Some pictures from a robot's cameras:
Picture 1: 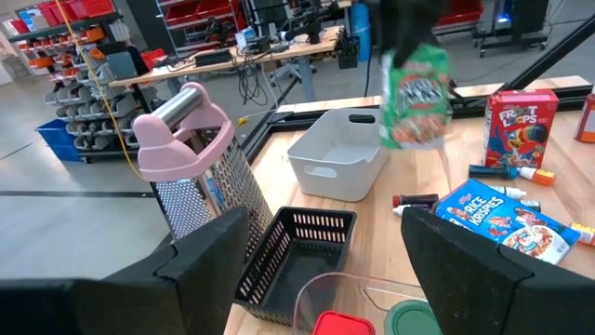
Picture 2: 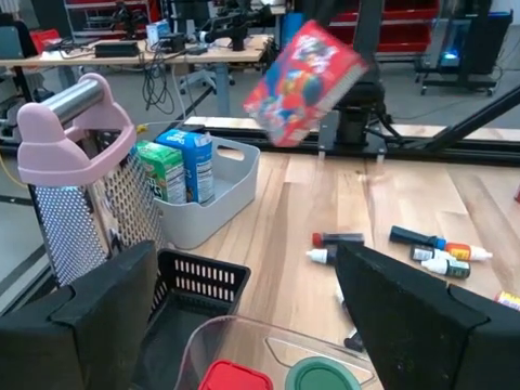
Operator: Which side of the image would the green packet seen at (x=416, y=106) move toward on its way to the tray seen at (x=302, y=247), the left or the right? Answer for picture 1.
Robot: left
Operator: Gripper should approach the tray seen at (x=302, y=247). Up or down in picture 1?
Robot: down
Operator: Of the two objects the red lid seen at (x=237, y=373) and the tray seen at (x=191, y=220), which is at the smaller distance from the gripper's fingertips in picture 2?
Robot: red lid
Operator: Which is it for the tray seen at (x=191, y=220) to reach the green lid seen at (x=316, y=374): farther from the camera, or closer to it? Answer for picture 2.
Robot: closer
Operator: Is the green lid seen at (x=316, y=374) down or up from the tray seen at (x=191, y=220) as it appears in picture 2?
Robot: down
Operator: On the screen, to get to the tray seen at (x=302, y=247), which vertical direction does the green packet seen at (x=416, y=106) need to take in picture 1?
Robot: down
